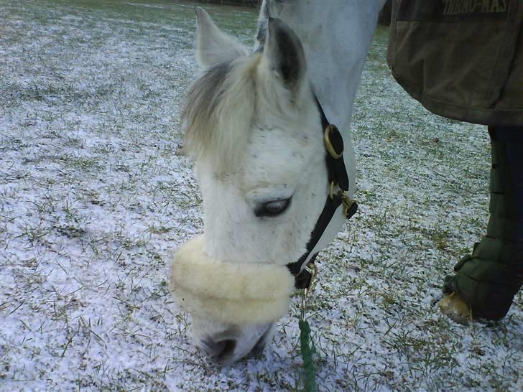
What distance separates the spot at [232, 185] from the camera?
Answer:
~76.1 centimetres
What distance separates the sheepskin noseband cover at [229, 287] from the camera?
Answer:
~79.5 centimetres
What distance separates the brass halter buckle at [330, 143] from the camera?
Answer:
~80.3 centimetres
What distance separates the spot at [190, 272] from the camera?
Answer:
~81.8 centimetres
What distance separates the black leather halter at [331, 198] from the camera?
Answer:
~85.0 centimetres
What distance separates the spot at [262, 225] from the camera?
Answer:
~79.3 centimetres
